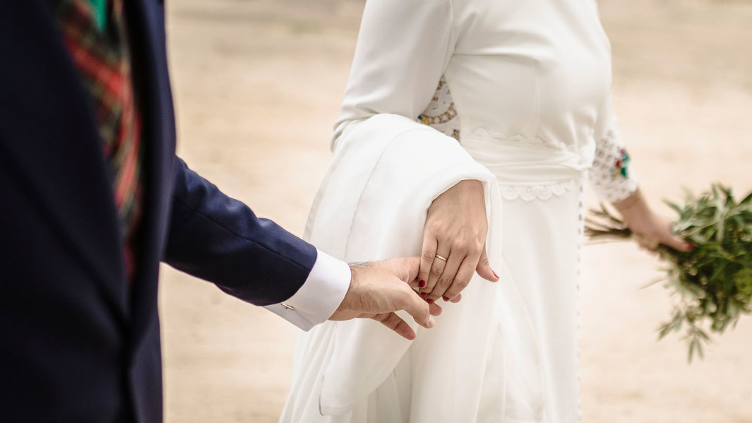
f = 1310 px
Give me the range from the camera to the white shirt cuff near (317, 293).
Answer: 2.02 m
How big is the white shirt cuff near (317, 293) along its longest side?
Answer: 0.13 m
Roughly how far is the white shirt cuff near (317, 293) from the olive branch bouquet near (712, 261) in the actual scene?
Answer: 1.13 m
